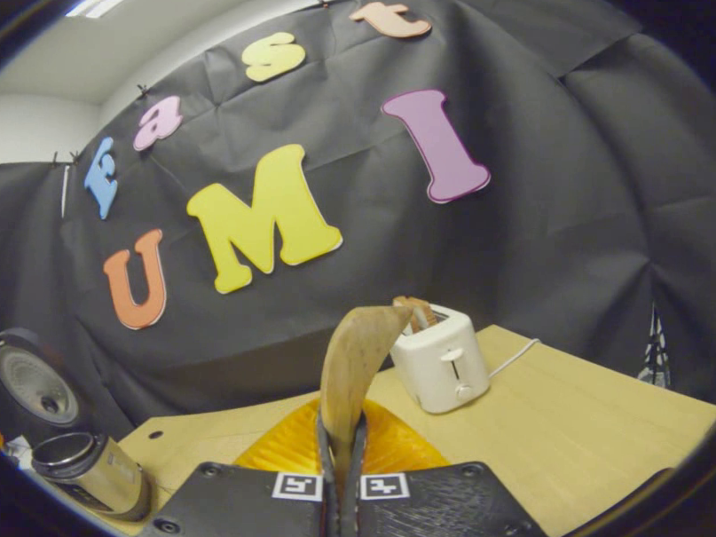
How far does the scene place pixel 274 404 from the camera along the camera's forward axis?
2.152 feet

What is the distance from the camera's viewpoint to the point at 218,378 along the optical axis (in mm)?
667

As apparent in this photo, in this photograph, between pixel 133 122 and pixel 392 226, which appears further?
pixel 133 122

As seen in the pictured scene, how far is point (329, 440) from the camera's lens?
0.096 meters

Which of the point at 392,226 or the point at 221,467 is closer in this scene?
the point at 221,467

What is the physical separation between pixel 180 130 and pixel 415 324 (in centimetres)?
92.0

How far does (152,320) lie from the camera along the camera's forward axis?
0.674m

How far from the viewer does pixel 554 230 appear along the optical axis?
20.94 inches

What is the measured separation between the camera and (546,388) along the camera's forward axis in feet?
1.142

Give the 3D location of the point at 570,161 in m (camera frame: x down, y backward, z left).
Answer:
(-0.295, -0.491, -0.520)

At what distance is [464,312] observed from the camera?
0.623 meters

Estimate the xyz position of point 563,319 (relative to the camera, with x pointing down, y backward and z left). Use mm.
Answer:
(141, -548, -509)

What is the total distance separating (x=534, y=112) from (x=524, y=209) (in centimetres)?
30.6

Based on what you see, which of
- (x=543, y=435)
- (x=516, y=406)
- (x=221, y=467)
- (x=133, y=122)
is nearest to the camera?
(x=221, y=467)

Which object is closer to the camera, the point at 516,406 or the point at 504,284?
the point at 516,406

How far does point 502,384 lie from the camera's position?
0.420 meters

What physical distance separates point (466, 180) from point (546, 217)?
21.8cm

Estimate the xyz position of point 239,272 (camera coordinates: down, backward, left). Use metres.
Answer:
(0.012, -0.650, 0.290)

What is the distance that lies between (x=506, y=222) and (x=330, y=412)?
597mm

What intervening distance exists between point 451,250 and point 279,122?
560mm

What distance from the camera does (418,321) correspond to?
0.474m

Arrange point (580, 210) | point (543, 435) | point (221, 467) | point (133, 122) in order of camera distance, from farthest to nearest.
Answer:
point (133, 122)
point (580, 210)
point (543, 435)
point (221, 467)

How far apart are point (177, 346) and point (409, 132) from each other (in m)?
0.875
